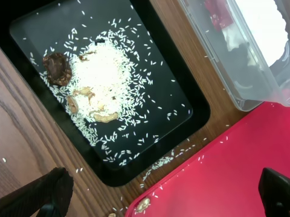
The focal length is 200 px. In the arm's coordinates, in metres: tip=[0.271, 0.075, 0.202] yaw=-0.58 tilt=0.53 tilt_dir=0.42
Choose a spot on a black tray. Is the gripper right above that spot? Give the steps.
Black tray: pixel (29, 32)
Going straight down, the gripper lands at: (122, 128)
Offset right in the image ≈ -0.124 m
Offset up in the image ≈ 0.131 m
Image right, in the arm's axes = (cos(yaw), sin(yaw)) = (cos(-0.58), sin(-0.58)) = (0.836, -0.548)
Image up, in the arm's axes = (-sin(yaw), cos(yaw)) = (0.548, 0.836)
Move = offset right · image right + offset up · image up = -0.124 · (0.836, -0.548) + 0.131 · (0.548, 0.836) = (-0.032, 0.177) m
Target = tip + move = (0.271, 0.075) + (-0.032, 0.177) = (0.239, 0.252) m
Distance to move = √((-0.032)² + 0.177²) = 0.180 m
Lined up (within 0.02 m)? 0.180 ≥ 0.02, so no
